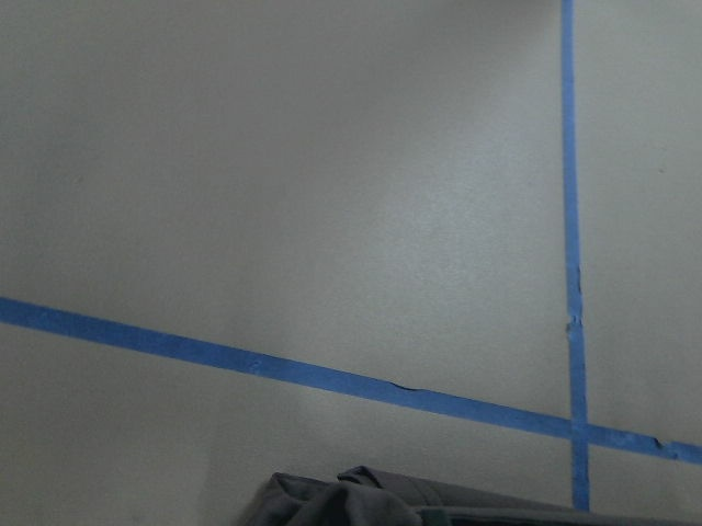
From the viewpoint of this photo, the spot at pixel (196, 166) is 25.6 cm away.
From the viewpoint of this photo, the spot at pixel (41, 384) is 20.4 cm away.
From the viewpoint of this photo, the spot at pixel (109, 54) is 26.7 cm away.
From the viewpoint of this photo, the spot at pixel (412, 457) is 23.0 cm away.
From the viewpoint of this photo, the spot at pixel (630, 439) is 26.5 cm away.
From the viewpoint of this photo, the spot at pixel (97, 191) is 23.8 cm away.
